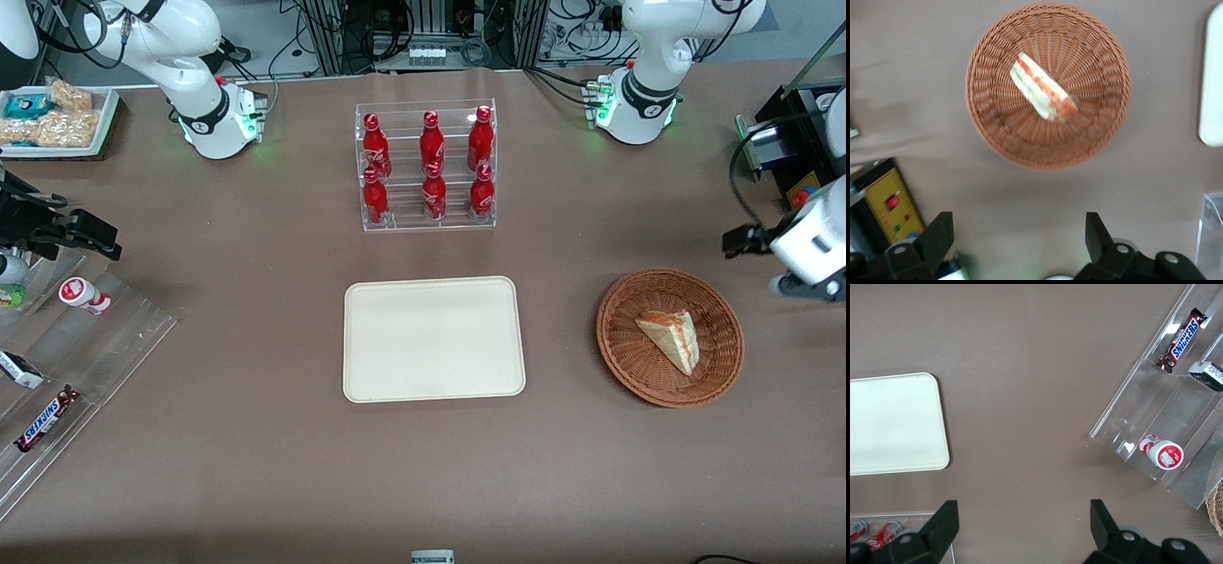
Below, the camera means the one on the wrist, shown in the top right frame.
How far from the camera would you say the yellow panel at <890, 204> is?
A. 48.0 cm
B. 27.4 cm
A
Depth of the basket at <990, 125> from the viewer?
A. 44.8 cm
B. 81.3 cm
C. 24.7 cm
A
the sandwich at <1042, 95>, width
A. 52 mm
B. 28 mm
A
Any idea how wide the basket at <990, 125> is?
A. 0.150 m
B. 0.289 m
B
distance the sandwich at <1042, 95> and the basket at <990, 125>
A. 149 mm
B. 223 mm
A
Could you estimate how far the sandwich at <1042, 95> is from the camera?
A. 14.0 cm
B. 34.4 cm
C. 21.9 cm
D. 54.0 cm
B
